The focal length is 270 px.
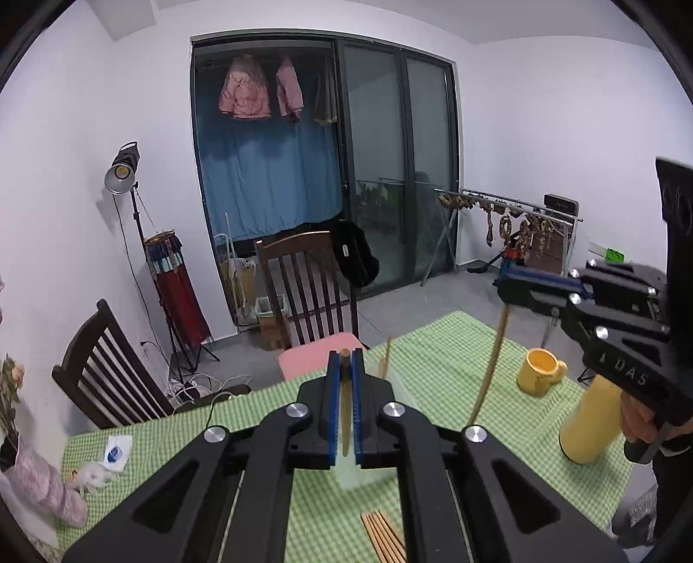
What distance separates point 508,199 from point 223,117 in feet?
9.246

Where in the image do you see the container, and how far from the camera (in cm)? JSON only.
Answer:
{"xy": [349, 476], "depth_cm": 37.6}

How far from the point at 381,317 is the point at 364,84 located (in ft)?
6.304

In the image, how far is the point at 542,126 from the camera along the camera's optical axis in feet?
4.806

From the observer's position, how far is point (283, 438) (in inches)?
2.64

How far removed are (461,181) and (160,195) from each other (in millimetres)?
2601

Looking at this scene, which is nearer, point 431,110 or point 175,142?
point 175,142

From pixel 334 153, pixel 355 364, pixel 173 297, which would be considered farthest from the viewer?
pixel 334 153

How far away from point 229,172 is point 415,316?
7.782ft

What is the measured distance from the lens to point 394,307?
2267 mm

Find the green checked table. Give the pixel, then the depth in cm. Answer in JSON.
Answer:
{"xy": [437, 359], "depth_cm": 67.1}

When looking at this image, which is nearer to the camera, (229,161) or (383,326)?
(383,326)

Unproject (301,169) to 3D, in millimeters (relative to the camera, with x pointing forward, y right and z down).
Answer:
(2773, -469, -1389)

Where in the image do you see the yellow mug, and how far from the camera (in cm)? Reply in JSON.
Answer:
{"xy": [539, 372], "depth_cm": 47.6}

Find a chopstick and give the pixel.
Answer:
[344,415]

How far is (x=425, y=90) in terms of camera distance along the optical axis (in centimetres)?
181.3

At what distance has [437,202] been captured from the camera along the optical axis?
7.865 ft

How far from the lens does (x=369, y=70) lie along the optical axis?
1.576 m

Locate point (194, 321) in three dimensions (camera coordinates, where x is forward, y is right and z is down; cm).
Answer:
(148.9, -93.8, 18.5)

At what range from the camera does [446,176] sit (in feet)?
7.595

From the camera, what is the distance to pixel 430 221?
2.457m
